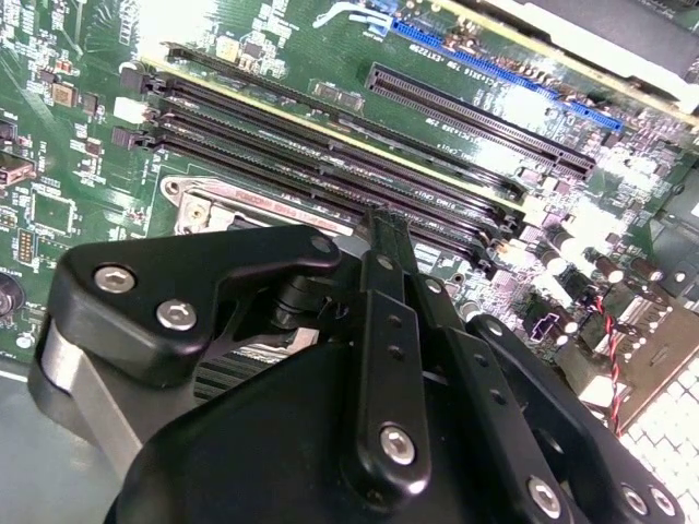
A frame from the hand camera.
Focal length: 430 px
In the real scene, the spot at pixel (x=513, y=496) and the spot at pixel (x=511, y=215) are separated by 119 millimetres, point to point.
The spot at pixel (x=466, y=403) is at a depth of 84 millimetres.
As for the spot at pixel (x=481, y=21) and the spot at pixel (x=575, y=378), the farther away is the spot at pixel (x=575, y=378).
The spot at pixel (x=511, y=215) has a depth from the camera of 165 millimetres.
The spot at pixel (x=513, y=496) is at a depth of 64 millimetres.
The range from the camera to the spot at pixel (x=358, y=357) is 82 millimetres.
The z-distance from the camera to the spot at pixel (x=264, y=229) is 109 millimetres.
